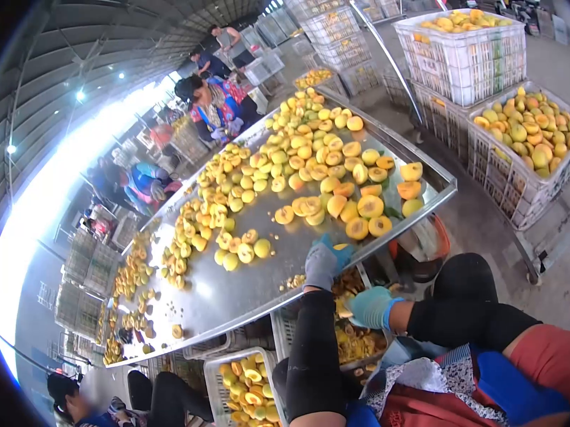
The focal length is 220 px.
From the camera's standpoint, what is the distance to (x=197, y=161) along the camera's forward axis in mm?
3147

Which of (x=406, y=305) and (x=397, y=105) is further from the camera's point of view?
(x=397, y=105)

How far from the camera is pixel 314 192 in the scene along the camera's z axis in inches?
30.53

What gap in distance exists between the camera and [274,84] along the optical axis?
118.44 inches

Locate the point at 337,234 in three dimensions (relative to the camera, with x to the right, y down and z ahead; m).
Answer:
(0.140, 0.056, 0.580)

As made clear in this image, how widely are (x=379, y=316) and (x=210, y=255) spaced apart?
0.700 metres

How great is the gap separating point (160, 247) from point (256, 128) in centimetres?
99.4

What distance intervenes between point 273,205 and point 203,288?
1.390 feet

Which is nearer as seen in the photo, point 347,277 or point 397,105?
point 347,277

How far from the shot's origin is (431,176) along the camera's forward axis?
1.580ft

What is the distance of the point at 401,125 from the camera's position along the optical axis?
114.0 centimetres

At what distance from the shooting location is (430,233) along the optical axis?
62.4cm

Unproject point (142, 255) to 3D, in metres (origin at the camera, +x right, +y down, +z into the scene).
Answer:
(-1.025, 0.299, 1.305)

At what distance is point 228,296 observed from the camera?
0.678m

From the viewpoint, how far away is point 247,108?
57.98 inches

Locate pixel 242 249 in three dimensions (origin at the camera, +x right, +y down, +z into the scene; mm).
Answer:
(-136, 114, 685)

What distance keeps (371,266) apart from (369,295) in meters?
0.383

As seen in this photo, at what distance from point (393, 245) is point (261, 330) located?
74.3 cm

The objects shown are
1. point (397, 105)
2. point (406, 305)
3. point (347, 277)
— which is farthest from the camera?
point (397, 105)

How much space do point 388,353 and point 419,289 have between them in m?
0.428

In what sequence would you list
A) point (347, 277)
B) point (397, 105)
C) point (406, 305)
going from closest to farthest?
point (406, 305), point (347, 277), point (397, 105)

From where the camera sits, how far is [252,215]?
0.869m
